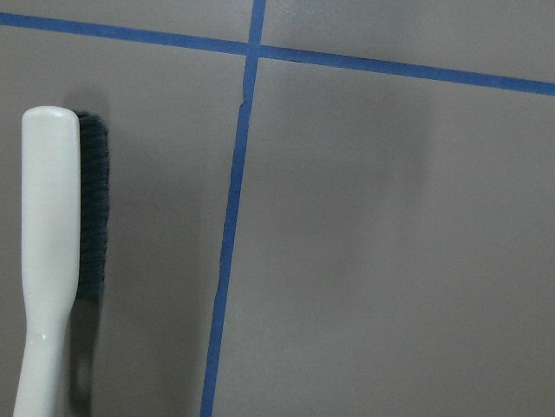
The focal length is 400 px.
Estimate depth: the surface at (346, 322). (Unit: cm)
Answer:
33.7
I need the actual distance from the surface at (515, 244) to the surface at (342, 370), not the on-screen one. (Unit: cm)
Answer:
18.0
Give the pixel coordinates of a brush.
Answer:
(53, 252)
